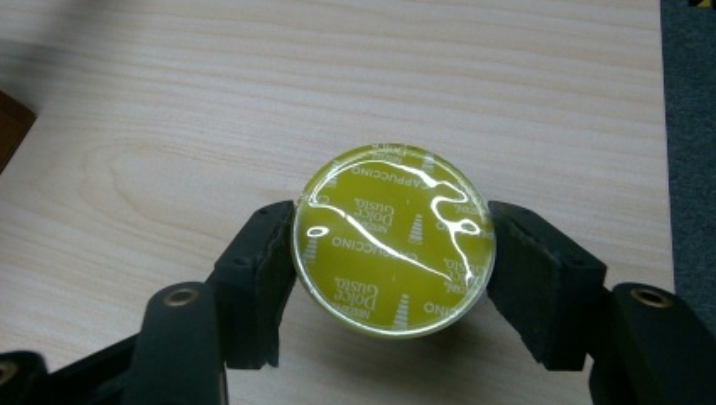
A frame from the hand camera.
1. Between the spot at (401, 216) and the spot at (439, 145), what's closest to the camera? Answer in a sentence.
Pretty sure it's the spot at (401, 216).
2. From the viewpoint of this shot, is the spot at (553, 159) under 8 cm away? True or false?
False
3. what is distance of the spot at (281, 88) to the camera
Answer in a sentence.
Its depth is about 16.1 cm.
4. Estimate how far from the lens the spot at (556, 132) is. Tell me briefly.
14.3 cm or so.
5. Is the separation between the spot at (218, 353) and the camera under 9 cm? True or false?
True
6. Looking at this photo, what's the depth of the spot at (363, 215)? Answer in a sentence.
Its depth is about 8.3 cm.
7. What is the true 3D distance from the spot at (281, 88) to the spot at (439, 145)? Tell me briefly.
7.4 cm or so.
8. Please compute the straight-line distance between the spot at (218, 353) and the spot at (556, 132). Tell me briefly.
Around 14.2 cm.
